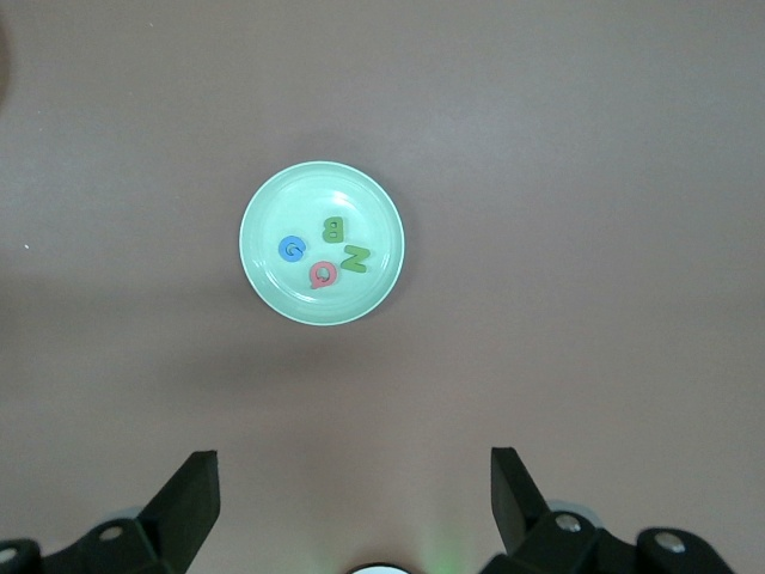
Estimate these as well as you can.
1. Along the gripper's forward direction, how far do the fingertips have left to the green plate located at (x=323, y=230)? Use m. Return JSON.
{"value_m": 0.425}
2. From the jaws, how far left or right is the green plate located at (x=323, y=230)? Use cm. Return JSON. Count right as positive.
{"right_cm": -6.2}
